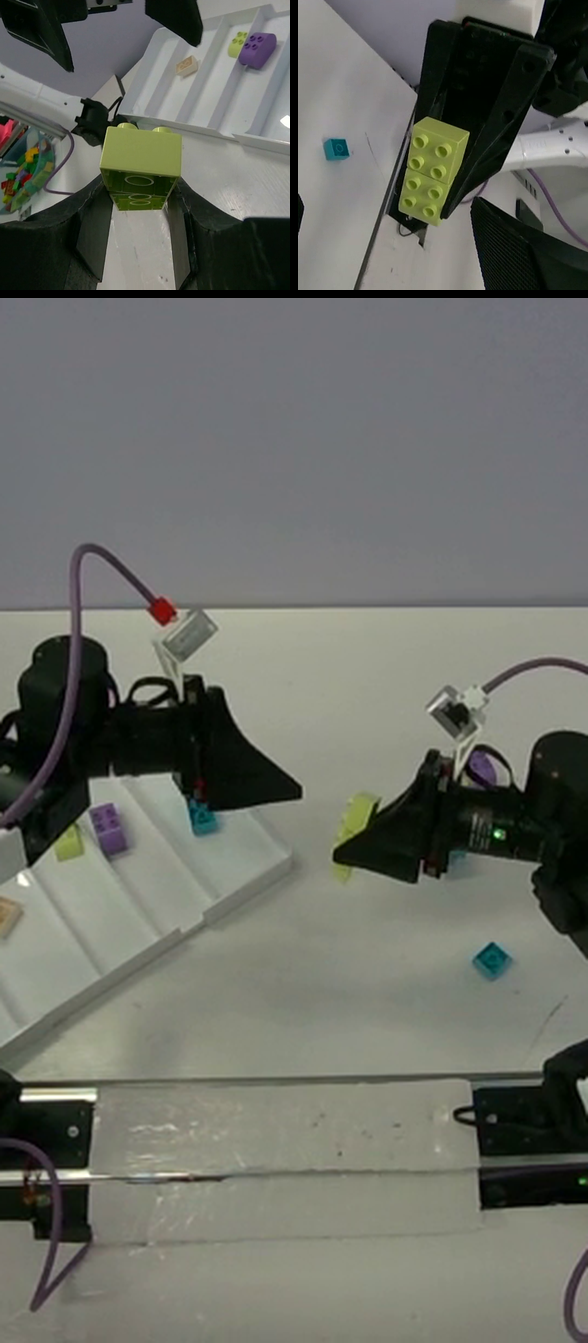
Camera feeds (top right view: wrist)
| end effector lateral offset to the held brick at pixel x=434, y=170 (m; positive means right) | 0.029 |
| approach-axis distance from the jaw tips to the held brick at pixel x=434, y=170 (m) | 0.040 |
